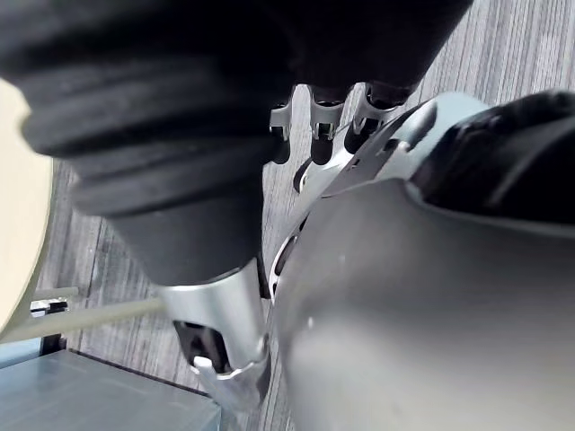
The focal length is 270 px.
Need depth of point (361, 290) from the camera. About 3.0 inches
how much further back is point (57, 272) compared to point (339, 296) About 26.3 inches
Point (283, 77) is how far from the camera? About 2.2 inches
Straight-line distance, point (13, 369) to point (358, 387)? About 34.6 inches
How far would I have to move to get from point (294, 302) to point (57, 272) in a straight line? About 35.1 inches
